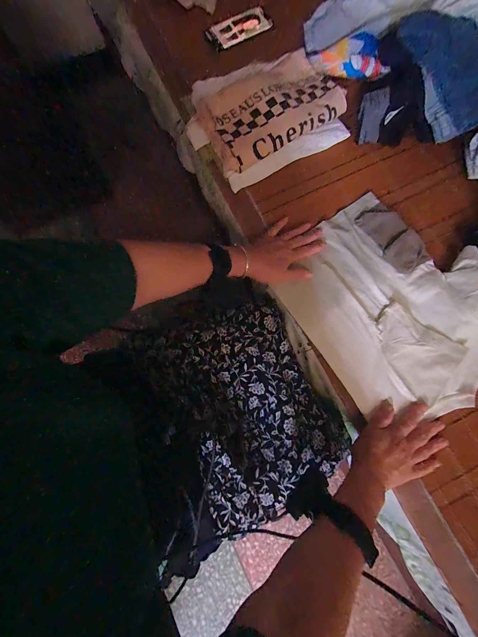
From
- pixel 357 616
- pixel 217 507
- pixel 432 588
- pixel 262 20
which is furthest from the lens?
pixel 357 616

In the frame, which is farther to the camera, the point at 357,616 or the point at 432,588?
the point at 357,616

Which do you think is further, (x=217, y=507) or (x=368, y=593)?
(x=368, y=593)

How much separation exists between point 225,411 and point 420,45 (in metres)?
0.800

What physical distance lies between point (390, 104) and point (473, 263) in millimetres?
369

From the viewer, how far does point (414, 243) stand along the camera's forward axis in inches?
19.12

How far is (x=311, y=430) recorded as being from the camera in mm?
419

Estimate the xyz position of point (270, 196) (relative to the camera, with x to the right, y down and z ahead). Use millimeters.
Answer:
(66, -254, 526)

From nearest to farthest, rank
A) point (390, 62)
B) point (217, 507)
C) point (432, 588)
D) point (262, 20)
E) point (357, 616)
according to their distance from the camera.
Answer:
point (217, 507) → point (432, 588) → point (390, 62) → point (262, 20) → point (357, 616)

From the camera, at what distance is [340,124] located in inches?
21.22

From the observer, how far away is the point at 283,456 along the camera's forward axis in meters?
0.409

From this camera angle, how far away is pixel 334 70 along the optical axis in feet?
1.796

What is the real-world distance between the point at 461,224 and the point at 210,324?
21.11 inches

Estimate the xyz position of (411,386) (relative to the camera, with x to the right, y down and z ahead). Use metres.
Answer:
(0.303, 0.119, 0.446)

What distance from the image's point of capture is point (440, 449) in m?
0.428

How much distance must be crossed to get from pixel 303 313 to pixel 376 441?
0.774ft

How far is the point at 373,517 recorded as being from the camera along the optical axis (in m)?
0.344

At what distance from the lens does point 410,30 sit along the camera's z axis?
0.501 m

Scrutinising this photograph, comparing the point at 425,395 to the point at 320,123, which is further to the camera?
the point at 320,123

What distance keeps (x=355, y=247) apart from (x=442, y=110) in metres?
0.330

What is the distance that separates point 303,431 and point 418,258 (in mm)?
384

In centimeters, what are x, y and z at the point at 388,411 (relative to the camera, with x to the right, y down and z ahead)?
(25.1, 15.7, 42.7)

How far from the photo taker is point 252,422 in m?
0.435
